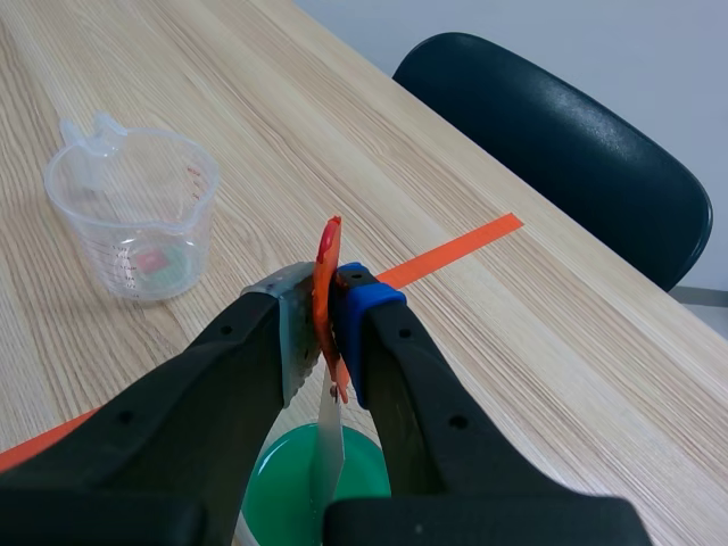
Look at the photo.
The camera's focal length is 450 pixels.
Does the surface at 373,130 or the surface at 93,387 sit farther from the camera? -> The surface at 373,130 is deeper.
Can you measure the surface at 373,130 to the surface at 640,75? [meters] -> Estimated: 0.725 metres.
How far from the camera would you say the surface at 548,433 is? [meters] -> It's 0.305 metres away.
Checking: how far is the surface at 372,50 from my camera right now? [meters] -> Estimated at 0.847 metres.
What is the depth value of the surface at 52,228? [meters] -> 0.327 metres, roughly.
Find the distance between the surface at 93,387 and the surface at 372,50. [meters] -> That's roughly 0.783 metres.
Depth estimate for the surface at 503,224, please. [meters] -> It's 0.447 metres away.
